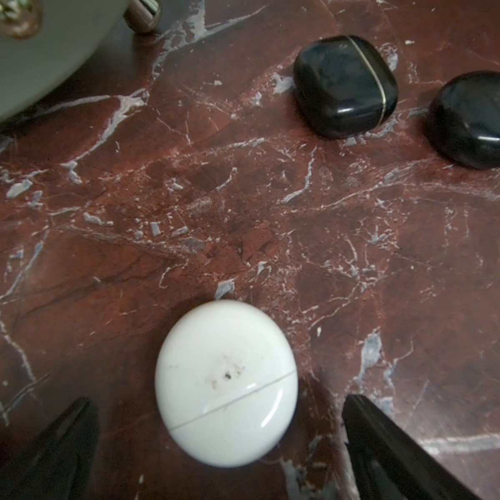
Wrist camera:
I'd like to know the width of the white case. Measure in millimetres. Return JSON. Answer: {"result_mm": 48}
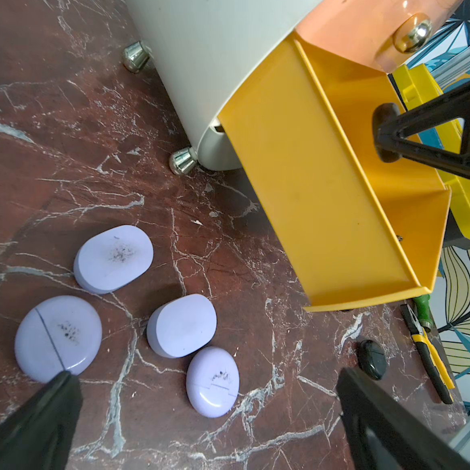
I'd like to know the width of the lilac earphone cases. Measure in millimetres. Return JSON. Answer: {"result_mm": 41}
